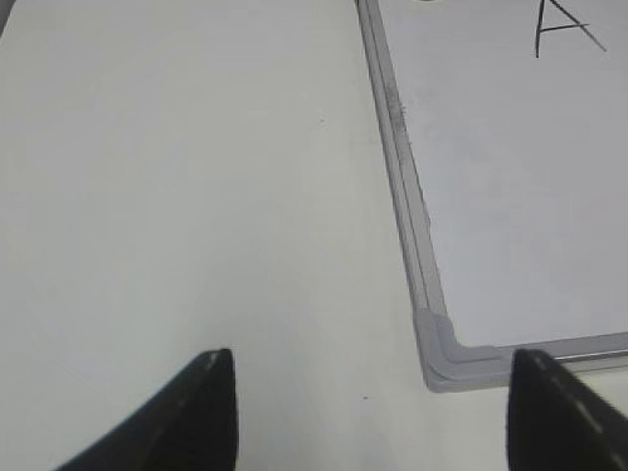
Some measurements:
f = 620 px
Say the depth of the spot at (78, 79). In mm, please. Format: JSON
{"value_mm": 564}
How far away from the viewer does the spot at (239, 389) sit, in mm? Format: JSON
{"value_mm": 365}
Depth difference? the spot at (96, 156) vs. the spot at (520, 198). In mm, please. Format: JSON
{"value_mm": 82}
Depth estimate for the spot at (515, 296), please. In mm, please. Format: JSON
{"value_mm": 374}
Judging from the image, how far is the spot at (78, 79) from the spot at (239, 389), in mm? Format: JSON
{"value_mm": 344}
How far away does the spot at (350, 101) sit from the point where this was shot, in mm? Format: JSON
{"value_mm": 505}
